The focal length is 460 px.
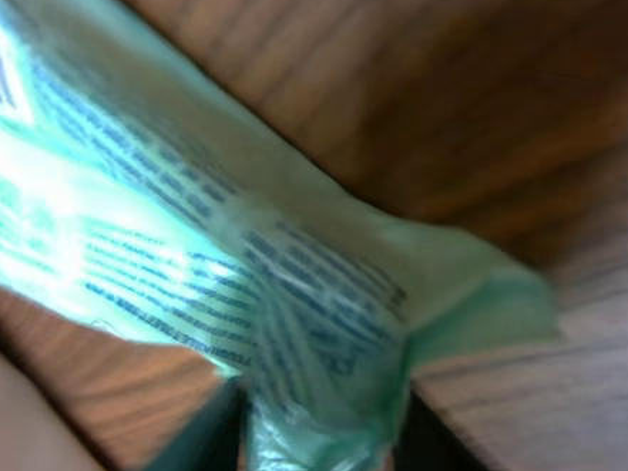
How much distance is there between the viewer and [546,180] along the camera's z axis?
80 mm

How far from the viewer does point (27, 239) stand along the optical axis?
4.32 inches

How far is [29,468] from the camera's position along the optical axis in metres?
0.16

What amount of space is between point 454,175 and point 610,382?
0.05m

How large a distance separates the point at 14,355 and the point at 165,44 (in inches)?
5.71

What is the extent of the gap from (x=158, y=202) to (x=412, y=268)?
51mm

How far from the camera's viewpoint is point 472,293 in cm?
8.8

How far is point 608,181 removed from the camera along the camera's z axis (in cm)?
7.7

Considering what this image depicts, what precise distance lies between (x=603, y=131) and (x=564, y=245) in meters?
0.02

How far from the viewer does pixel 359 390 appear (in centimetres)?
8.9

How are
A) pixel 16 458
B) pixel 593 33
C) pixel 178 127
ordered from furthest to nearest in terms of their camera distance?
pixel 16 458, pixel 178 127, pixel 593 33

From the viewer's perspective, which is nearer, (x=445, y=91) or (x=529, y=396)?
(x=445, y=91)

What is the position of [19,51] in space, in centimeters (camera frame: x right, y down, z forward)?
(-6.1, -3.8, 9.5)

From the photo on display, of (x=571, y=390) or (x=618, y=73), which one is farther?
(x=571, y=390)

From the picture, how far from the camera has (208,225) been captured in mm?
88

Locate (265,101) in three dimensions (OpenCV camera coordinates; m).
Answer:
(-0.010, -0.027, 0.094)

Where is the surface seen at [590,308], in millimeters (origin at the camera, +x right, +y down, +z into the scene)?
(53, 14, 87)

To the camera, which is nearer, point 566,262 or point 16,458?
point 566,262

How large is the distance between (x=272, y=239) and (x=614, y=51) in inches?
2.47

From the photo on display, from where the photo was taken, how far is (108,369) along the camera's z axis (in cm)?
15.7

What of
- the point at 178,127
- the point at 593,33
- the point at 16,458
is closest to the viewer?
the point at 593,33

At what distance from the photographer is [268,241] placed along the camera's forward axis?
86 millimetres

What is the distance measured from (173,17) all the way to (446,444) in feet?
0.30
